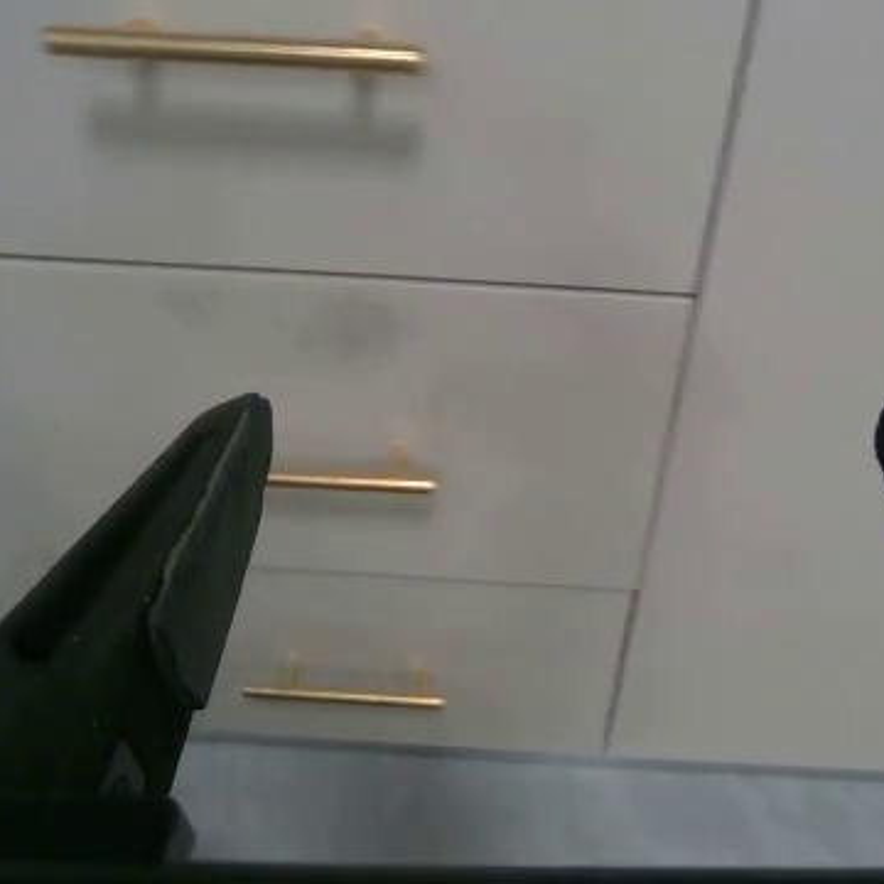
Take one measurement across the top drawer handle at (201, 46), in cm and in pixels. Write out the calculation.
Actual size ≈ 14.3 cm
Endpoints: (45, 38), (425, 58)
Size in the image = sqrt((425 - 45)^2 + (58 - 38)^2) = 381 px
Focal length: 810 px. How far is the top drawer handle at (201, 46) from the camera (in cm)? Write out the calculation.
Distance from the camera = focal length * actual size / size in the image = 810 * 14.3 / 381 = 30.4 cm
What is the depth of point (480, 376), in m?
0.436
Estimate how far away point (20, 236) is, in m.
0.385
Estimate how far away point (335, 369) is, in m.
0.434
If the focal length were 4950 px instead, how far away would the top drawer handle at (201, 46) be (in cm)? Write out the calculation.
Distance from the camera = focal length * actual size / size in the image = 4950 * 14.3 / 381 = 185.8 cm
